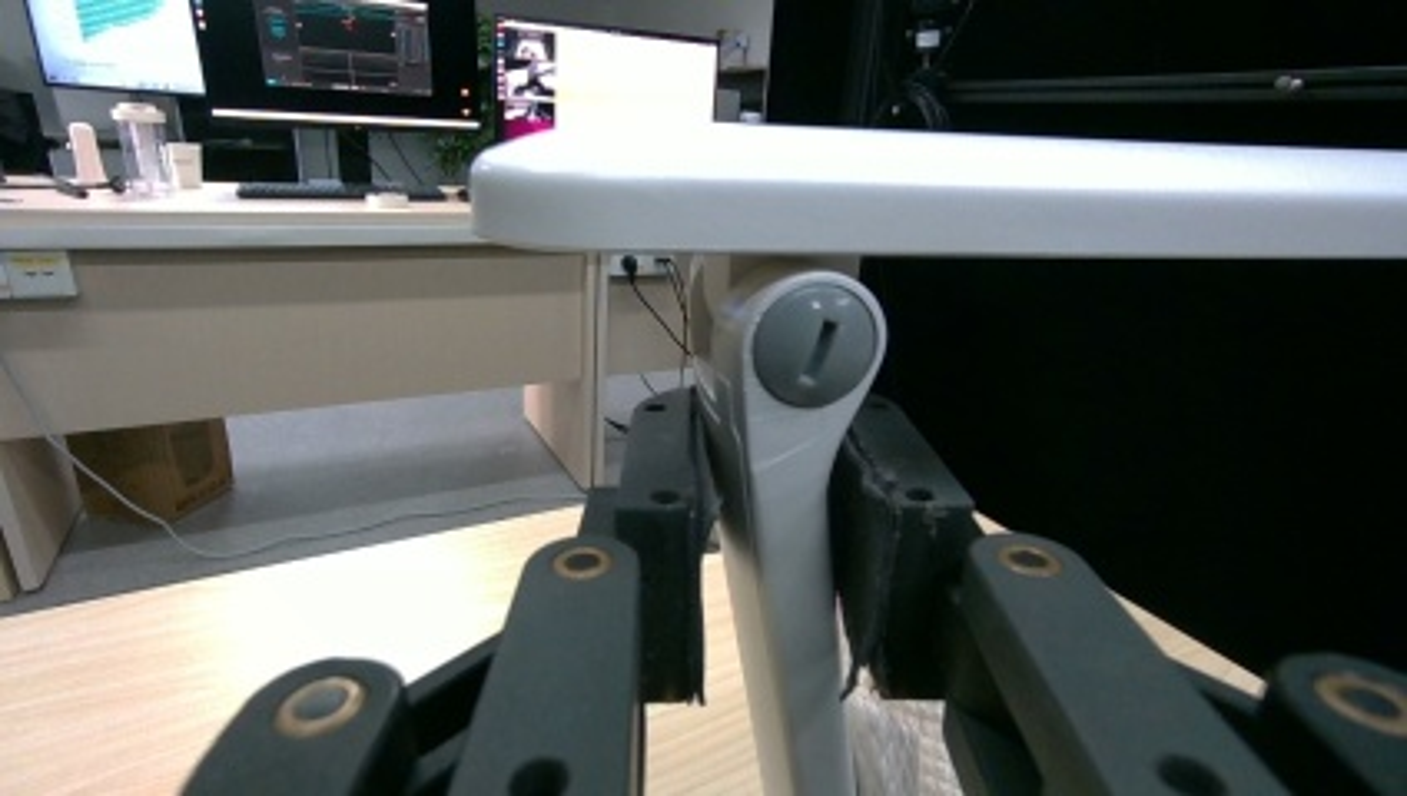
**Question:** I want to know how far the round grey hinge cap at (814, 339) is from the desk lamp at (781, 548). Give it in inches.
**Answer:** 1.1 inches

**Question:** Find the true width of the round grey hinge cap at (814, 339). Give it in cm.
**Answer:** 1.4 centimeters

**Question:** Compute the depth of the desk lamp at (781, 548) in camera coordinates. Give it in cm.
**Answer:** 8.8 centimeters

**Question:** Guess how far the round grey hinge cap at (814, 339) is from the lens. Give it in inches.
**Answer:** 3.0 inches

